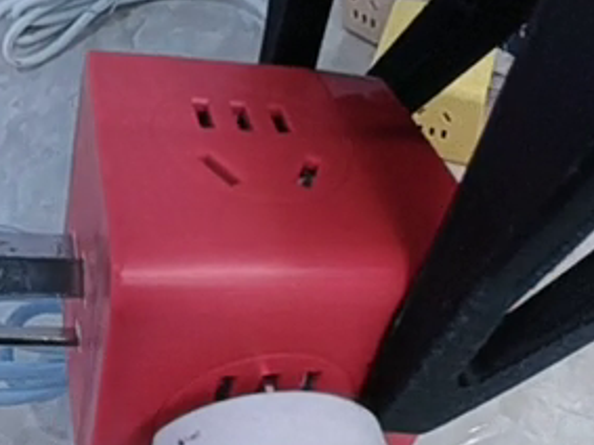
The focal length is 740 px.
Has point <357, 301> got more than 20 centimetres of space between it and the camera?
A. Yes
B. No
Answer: B.
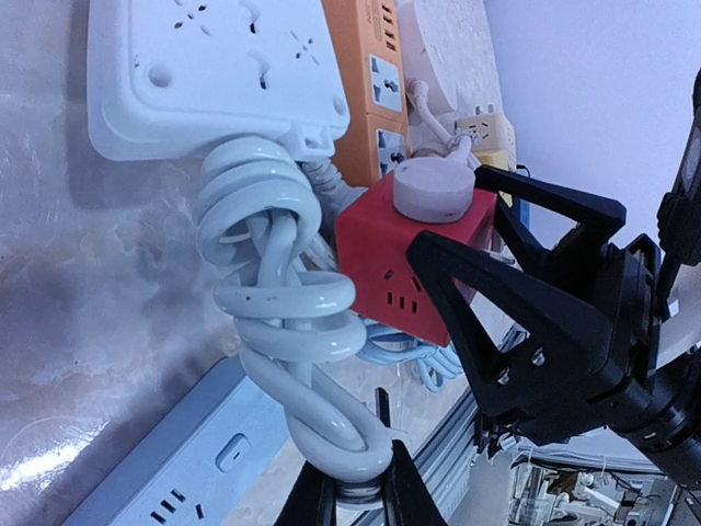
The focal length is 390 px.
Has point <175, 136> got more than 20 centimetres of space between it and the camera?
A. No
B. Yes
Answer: A.
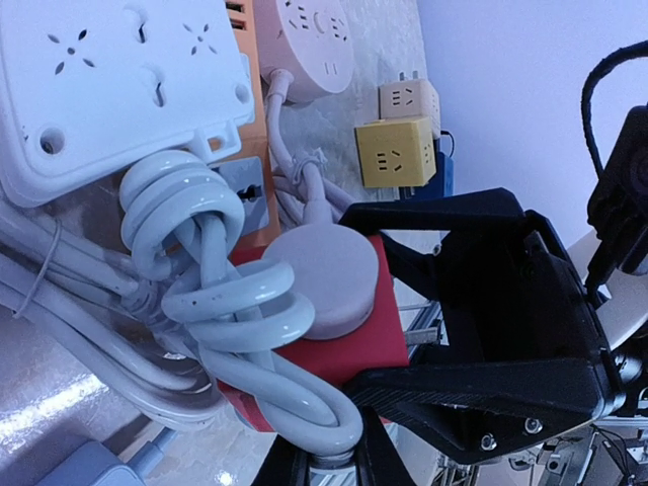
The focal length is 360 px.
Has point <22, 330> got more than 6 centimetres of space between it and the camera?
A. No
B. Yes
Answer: B.
